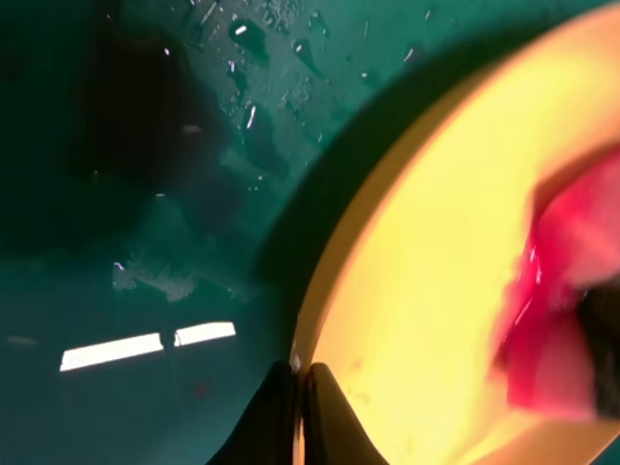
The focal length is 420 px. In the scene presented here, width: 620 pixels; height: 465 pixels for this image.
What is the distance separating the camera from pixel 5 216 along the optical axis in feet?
0.270

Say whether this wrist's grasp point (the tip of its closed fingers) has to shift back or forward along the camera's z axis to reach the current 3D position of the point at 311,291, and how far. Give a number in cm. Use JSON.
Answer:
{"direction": "forward", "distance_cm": 2.1}

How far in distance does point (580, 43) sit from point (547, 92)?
0.015 m

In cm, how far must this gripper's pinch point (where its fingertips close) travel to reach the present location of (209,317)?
2.9

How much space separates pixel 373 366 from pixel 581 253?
0.245ft

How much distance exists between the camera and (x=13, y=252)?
0.085 m

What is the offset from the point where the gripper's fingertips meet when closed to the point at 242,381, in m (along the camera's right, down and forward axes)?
(-0.016, 0.009, 0.027)

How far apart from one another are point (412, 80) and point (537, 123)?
44 mm

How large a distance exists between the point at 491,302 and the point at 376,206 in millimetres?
61

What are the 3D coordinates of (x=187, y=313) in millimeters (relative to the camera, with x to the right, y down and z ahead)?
(-31, 21, 106)

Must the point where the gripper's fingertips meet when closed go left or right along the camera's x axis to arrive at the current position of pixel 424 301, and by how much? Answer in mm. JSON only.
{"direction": "right", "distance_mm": 38}

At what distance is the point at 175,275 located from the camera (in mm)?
101

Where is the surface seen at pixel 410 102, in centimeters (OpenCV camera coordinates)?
(2.5, -3.3, 10.6)

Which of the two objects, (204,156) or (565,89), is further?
(565,89)

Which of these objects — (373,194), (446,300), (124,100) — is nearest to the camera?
(124,100)

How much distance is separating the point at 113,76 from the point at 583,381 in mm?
168

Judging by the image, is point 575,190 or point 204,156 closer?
point 204,156

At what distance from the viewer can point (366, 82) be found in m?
0.100

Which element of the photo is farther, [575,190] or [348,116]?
[575,190]

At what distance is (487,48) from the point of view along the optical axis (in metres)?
0.107

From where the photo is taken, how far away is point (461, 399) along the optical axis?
152mm

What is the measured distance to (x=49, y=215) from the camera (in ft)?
0.280

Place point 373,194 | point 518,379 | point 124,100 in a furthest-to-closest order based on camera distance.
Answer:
1. point 518,379
2. point 373,194
3. point 124,100

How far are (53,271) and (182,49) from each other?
55mm

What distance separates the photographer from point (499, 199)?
0.125m

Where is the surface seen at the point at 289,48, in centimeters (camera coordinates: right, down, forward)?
(-0.4, -4.0, 9.0)

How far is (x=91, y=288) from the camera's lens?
9.5 centimetres
